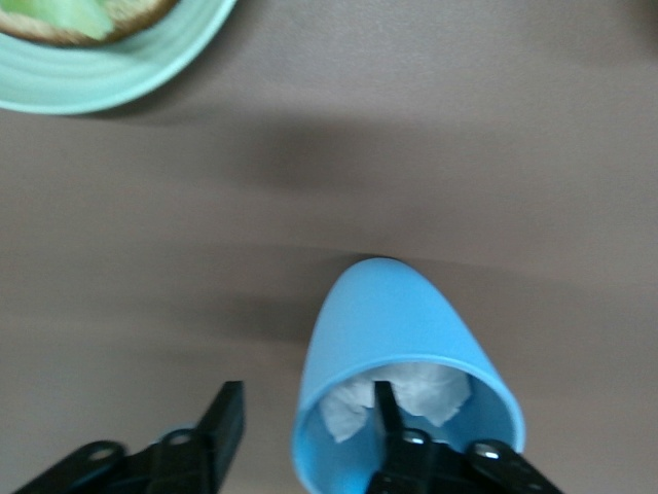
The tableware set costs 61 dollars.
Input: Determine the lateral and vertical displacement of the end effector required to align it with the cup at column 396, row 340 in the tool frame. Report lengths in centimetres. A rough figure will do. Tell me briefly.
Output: 3 centimeters right and 4 centimeters up, then it's aligned.
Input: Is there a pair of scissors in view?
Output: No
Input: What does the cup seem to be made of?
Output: Plastic
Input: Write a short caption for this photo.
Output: Robot gripper reaching for a cup
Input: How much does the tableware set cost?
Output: The tableware set costs 61 dollars.
